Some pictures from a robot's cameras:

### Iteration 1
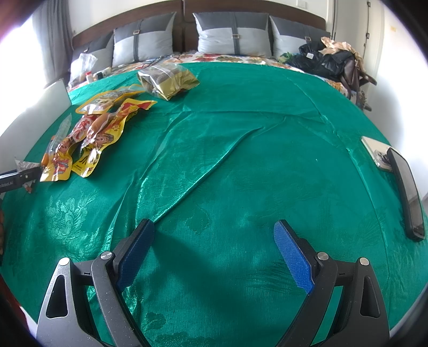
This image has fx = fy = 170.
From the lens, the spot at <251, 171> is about 15 centimeters away.
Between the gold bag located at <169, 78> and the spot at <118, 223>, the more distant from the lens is the gold bag located at <169, 78>.
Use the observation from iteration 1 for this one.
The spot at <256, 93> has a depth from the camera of 28 centimeters.

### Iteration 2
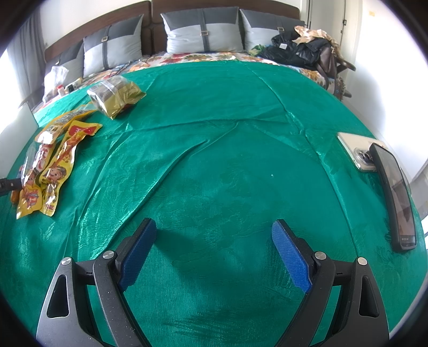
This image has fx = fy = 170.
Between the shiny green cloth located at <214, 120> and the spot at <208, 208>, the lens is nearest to the spot at <208, 208>.
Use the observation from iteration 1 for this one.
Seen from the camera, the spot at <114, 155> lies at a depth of 17 centimeters.
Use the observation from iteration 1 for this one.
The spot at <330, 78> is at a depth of 75 centimeters.
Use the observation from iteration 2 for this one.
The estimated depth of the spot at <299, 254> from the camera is 7 centimeters.
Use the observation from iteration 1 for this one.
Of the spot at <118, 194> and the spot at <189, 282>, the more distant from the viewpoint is the spot at <118, 194>.
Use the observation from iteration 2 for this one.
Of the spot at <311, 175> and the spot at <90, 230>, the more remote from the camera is the spot at <311, 175>.
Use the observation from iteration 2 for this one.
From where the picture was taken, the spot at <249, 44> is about 93 centimeters away.
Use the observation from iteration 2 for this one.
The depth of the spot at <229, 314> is 8 centimeters.
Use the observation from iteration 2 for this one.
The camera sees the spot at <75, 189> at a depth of 14 centimeters.
